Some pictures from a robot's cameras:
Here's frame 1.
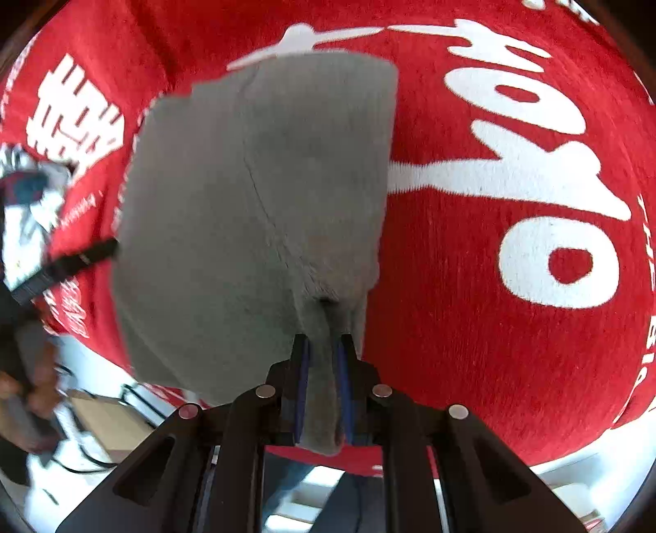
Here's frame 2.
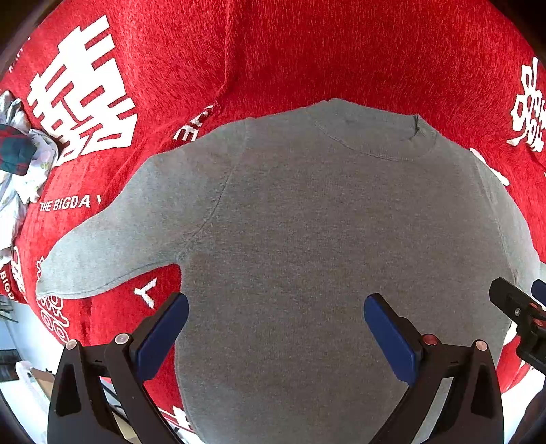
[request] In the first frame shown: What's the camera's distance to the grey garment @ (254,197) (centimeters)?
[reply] 11.9
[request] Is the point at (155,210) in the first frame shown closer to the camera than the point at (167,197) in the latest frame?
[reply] Yes.
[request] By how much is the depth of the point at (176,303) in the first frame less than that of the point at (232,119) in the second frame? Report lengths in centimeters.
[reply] 11.7
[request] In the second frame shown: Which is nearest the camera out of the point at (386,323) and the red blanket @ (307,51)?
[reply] point at (386,323)
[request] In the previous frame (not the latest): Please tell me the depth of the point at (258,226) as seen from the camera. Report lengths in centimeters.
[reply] 11.7
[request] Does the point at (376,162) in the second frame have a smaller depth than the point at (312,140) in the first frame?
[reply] No.
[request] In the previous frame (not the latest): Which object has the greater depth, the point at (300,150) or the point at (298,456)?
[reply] point at (298,456)
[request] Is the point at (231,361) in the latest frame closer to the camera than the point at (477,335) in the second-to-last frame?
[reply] No.
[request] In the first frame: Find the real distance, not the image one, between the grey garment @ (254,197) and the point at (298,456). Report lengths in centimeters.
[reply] 23.4
